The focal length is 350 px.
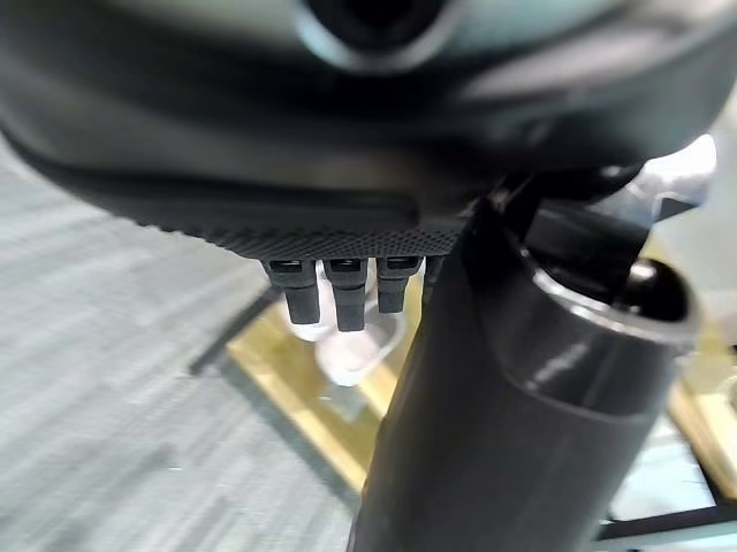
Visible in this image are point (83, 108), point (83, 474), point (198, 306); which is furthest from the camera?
point (198, 306)

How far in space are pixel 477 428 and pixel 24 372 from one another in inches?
28.29

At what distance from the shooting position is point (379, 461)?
0.088m

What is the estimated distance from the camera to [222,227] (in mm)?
68

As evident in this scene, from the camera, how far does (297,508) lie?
0.744m

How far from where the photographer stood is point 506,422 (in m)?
0.063

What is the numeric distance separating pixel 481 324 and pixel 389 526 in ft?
0.175

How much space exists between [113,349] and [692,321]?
0.765 meters

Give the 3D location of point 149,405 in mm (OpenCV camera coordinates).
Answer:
(-414, 202, 618)

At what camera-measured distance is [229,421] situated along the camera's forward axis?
70.1cm

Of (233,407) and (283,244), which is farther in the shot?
(233,407)

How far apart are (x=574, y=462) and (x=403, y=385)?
36 mm

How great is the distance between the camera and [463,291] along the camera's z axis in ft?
0.217

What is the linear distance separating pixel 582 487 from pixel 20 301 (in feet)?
2.513

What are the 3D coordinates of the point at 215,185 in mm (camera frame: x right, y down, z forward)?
(-29, -18, 59)

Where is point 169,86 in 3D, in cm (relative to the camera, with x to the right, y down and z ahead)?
(-2.8, -2.7, 4.6)

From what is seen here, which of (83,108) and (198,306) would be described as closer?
(83,108)

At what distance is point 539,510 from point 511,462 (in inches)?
0.47

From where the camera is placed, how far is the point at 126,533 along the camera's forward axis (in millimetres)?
535

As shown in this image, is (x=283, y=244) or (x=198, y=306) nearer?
(x=283, y=244)

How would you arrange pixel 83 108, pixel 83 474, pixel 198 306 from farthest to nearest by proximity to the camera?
pixel 198 306 > pixel 83 474 > pixel 83 108

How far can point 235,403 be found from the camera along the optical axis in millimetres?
718

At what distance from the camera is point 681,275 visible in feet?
0.205
